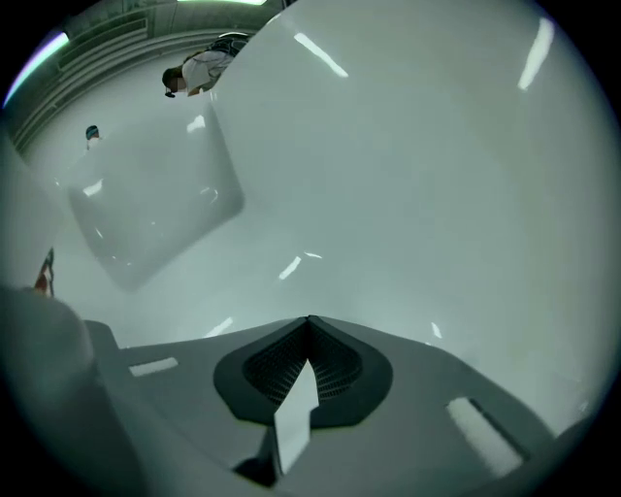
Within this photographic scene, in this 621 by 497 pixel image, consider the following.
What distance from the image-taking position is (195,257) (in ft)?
1.321

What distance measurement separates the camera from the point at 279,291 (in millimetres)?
403

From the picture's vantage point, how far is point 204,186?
43.7cm

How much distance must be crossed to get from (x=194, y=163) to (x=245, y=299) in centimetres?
50.3

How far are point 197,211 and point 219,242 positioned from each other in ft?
0.514

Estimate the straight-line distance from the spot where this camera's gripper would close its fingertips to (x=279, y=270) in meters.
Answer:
0.306

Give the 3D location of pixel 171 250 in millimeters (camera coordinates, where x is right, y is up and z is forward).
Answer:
(-461, -12, 390)

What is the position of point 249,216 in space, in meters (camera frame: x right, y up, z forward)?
(-0.179, 0.093, 0.430)

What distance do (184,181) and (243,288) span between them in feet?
1.398

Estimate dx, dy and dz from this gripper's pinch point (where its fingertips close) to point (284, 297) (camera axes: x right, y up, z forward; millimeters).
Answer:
(-59, -89, 294)

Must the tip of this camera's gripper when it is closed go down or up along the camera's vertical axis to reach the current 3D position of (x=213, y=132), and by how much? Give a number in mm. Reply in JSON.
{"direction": "up", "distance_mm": 467}

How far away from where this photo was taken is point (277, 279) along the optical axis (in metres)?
0.404

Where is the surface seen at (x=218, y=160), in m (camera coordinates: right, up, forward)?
(-0.318, 0.309, 0.432)

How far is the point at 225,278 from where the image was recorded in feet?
1.319

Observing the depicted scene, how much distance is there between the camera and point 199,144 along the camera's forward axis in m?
0.393

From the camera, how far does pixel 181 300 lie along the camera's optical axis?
38.1cm

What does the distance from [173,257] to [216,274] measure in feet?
0.603

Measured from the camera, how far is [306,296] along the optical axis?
0.386m

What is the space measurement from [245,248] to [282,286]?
15.7cm

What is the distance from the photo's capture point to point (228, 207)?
1.514 ft

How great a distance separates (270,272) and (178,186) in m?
0.442
